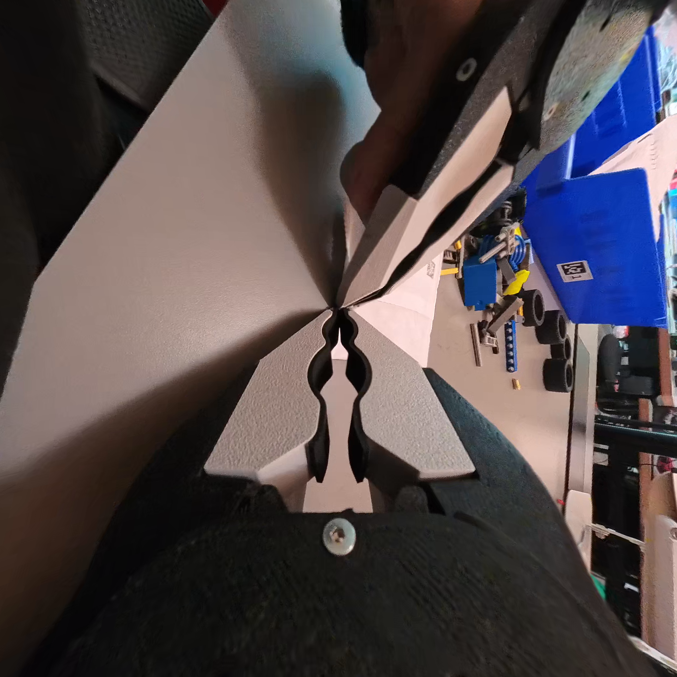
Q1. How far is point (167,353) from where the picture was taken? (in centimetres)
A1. Looks like 10.5 cm.

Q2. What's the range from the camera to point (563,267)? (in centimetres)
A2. Approximately 37.2 cm.

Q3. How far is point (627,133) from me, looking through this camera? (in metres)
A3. About 0.380 m.

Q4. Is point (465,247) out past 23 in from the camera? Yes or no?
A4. no

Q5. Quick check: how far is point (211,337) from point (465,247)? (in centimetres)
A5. The distance is about 22.2 cm.

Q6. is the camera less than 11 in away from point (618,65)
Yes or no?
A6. yes

